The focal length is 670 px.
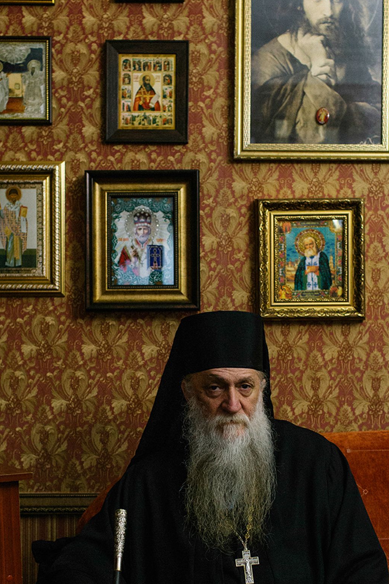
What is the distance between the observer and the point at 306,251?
2983mm

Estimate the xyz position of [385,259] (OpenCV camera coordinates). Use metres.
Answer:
(0.86, -0.14, 3.01)

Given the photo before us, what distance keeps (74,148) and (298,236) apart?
1.06 metres

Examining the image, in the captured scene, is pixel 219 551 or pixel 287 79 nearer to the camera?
pixel 219 551

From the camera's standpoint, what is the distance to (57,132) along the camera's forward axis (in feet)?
9.83

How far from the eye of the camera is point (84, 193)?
294 centimetres

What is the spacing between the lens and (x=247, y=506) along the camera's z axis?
2.19 m

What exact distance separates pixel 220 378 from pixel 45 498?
3.61 ft

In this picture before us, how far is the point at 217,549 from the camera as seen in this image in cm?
212

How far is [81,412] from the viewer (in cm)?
290

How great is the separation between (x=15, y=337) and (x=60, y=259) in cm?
40

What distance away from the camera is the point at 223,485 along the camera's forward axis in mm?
2218

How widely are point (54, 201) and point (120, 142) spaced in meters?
0.39

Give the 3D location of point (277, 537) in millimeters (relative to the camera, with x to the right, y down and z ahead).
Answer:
(277, 813, 2155)

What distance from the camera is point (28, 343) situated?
115 inches

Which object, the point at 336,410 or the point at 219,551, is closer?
the point at 219,551

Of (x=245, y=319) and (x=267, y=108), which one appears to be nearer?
(x=245, y=319)

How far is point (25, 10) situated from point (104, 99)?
1.72 ft

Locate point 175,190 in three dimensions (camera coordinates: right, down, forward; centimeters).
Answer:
(-9, -44, 298)

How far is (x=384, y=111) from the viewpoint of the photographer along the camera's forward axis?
3.04 m

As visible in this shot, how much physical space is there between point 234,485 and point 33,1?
2.25 meters
